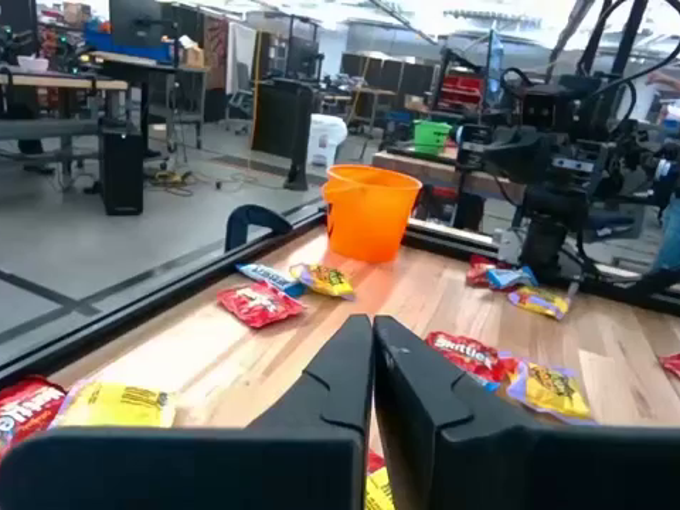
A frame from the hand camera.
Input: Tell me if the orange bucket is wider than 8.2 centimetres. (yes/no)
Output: yes
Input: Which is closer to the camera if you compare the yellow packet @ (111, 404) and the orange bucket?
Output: yellow packet
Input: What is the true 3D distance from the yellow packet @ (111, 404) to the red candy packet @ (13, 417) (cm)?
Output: 5.6
